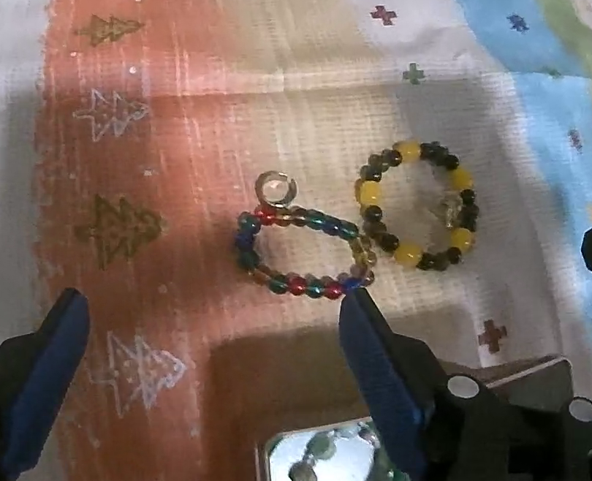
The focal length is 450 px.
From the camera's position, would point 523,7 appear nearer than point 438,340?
No

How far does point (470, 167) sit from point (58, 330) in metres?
0.25

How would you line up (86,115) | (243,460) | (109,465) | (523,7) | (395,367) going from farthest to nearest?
(523,7) > (86,115) > (243,460) > (109,465) > (395,367)

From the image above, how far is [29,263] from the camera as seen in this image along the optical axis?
18.7 centimetres

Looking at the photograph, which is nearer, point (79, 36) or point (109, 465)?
point (109, 465)

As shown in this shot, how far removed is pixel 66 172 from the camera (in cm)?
20.6

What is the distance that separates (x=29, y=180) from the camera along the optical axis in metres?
0.20

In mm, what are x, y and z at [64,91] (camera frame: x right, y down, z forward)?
(-128, -83, 217)

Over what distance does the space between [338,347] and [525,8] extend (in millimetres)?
357

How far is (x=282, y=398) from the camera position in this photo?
20.3cm

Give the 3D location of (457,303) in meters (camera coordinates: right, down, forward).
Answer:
(0.092, 0.037, 0.242)

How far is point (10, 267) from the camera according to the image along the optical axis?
7.24 inches

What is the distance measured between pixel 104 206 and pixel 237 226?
68mm

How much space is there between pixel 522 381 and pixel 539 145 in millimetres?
198

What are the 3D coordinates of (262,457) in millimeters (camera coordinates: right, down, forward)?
(-8, 72, 136)

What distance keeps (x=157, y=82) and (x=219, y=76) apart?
1.45 inches

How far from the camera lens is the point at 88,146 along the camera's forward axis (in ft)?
0.70

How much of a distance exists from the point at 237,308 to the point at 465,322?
0.13 metres

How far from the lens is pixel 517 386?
0.527 ft

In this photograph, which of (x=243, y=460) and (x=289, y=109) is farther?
(x=289, y=109)

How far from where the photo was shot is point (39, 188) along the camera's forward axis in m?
0.20

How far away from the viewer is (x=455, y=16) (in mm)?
313

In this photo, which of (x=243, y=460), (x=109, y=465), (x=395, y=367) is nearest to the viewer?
(x=395, y=367)
